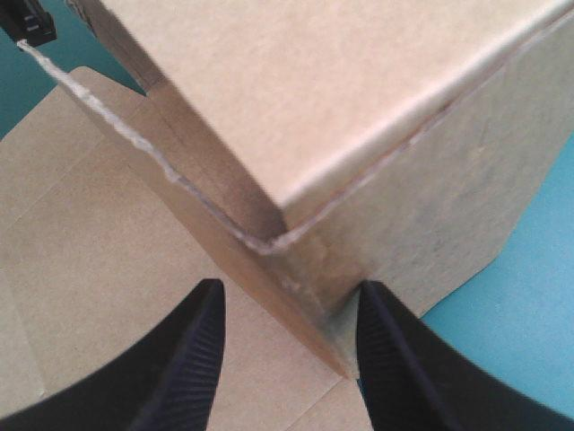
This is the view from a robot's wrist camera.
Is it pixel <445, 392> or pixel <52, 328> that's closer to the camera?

Pixel <445, 392>

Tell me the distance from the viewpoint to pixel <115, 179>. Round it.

35 centimetres

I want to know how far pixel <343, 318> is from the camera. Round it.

14 centimetres

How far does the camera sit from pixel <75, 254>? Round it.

33 centimetres

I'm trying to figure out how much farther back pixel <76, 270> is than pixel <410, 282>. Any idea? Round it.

17 centimetres

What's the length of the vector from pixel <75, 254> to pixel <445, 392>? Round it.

32 centimetres

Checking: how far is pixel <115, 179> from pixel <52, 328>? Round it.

12 centimetres

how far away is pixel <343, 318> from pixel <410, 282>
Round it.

3 centimetres

